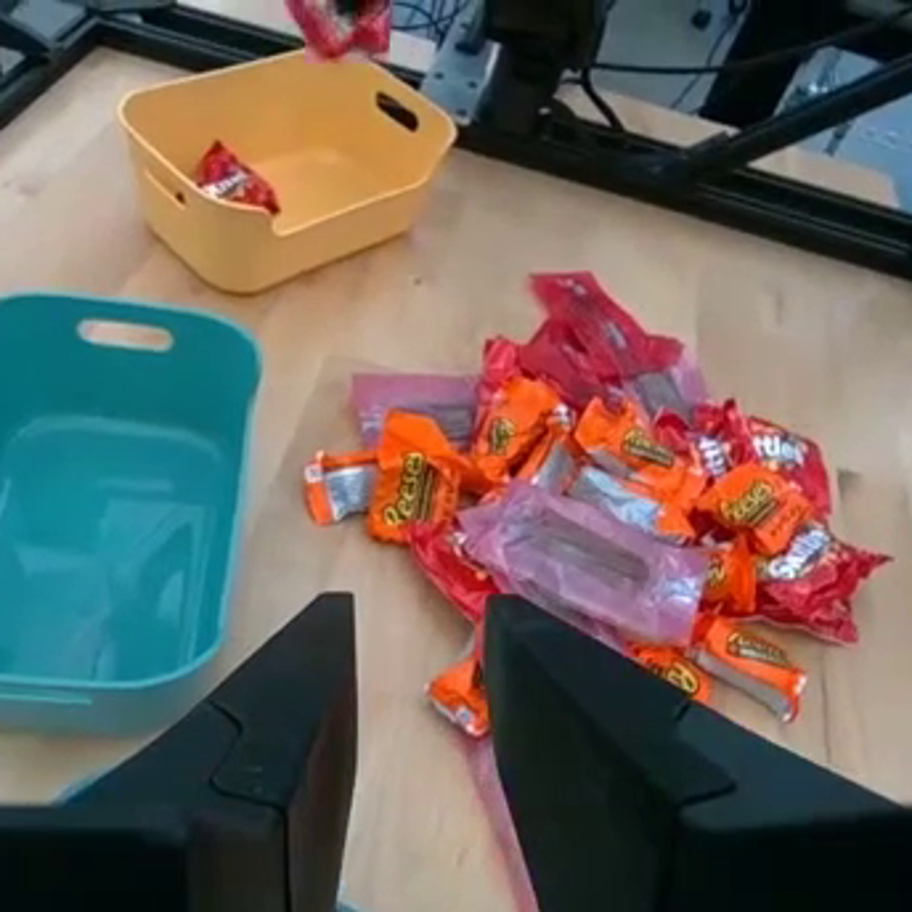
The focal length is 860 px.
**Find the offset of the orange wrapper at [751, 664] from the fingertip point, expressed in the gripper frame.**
18.5 cm to the right, 17.2 cm down and 27.2 cm forward

